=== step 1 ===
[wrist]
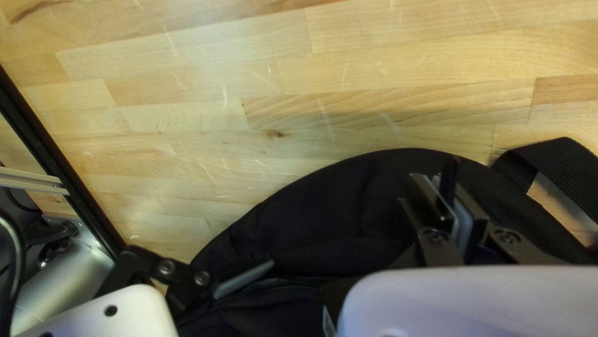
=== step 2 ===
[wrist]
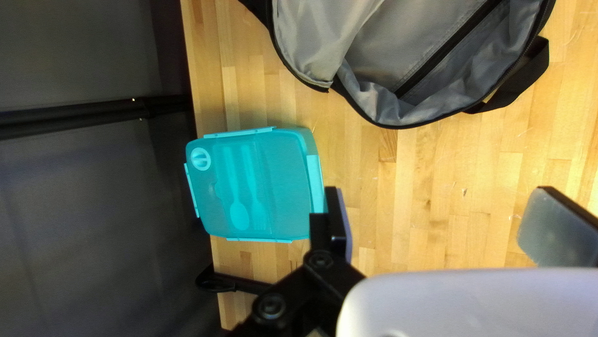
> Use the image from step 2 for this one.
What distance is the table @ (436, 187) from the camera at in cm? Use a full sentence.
The z-distance from the camera to the table @ (436, 187) is 51.5 centimetres.
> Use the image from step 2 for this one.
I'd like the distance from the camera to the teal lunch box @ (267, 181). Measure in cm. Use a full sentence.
The teal lunch box @ (267, 181) has a depth from the camera of 50.3 centimetres.
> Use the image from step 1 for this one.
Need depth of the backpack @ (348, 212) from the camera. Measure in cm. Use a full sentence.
The estimated depth of the backpack @ (348, 212) from the camera is 23.5 centimetres.
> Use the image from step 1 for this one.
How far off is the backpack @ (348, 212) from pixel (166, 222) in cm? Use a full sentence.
The vector from pixel (166, 222) to the backpack @ (348, 212) has a length of 26.8 centimetres.
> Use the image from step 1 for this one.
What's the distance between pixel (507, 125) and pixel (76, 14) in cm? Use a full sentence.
As the crow flies, pixel (507, 125) to pixel (76, 14) is 33.5 centimetres.
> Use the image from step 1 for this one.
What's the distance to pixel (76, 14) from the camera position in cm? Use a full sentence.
Pixel (76, 14) is at a depth of 27.0 centimetres.
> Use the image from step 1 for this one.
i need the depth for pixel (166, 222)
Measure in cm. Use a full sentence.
Pixel (166, 222) is at a depth of 41.0 centimetres.
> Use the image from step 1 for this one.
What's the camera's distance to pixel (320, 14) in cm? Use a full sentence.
The camera sees pixel (320, 14) at a depth of 20.6 centimetres.
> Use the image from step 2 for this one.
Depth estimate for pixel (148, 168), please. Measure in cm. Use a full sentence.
Measured from the camera, pixel (148, 168) is 75.7 centimetres away.
